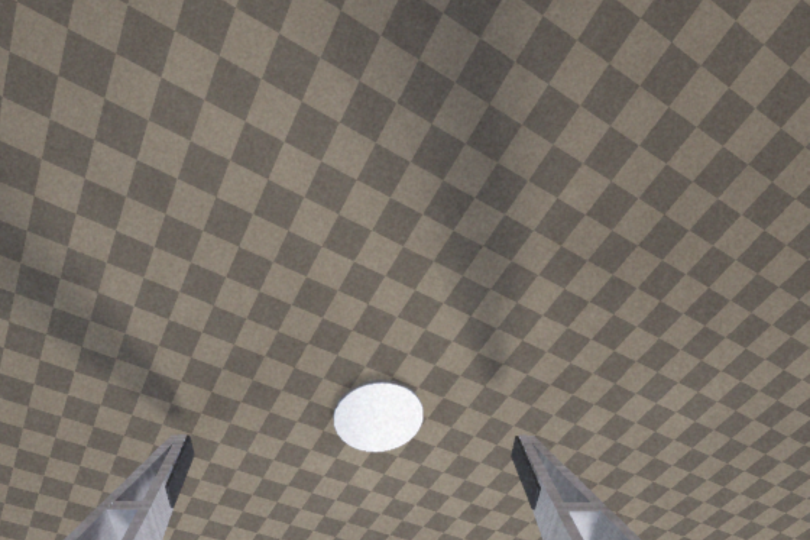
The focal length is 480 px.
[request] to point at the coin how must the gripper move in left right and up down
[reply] 0.7 cm right, then 0.3 cm up
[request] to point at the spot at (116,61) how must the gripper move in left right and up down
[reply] 4.5 cm left, then 9.1 cm up
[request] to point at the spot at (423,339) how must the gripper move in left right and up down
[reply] 1.9 cm right, then 2.7 cm up
